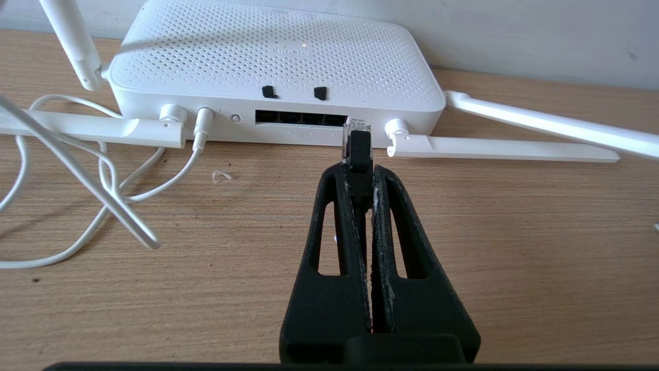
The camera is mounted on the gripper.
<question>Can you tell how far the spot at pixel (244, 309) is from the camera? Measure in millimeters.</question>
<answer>143 millimeters</answer>
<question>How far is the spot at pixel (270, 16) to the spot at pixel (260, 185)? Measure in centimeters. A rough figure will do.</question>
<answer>13 centimeters</answer>
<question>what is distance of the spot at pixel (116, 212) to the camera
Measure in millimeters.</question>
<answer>104 millimeters</answer>
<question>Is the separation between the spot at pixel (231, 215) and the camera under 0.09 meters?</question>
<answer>no</answer>
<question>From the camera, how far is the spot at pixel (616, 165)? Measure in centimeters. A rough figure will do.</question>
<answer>24 centimeters</answer>
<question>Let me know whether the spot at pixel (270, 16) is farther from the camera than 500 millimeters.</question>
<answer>no</answer>
